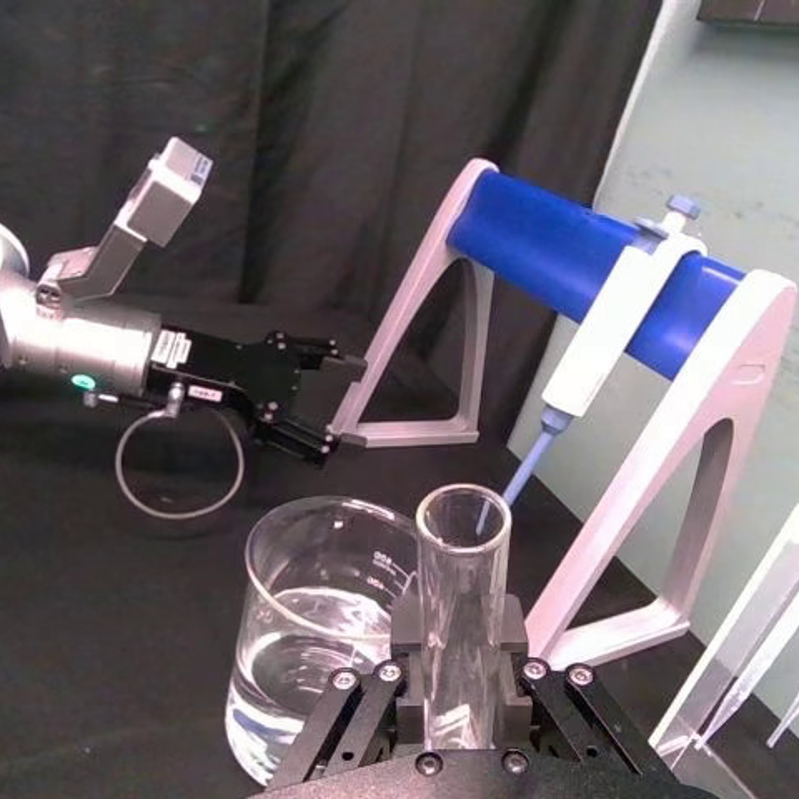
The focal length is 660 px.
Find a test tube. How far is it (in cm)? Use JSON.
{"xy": [465, 520], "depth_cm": 13.2}
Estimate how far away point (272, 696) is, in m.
0.286
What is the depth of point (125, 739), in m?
0.322
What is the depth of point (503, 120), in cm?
89.2
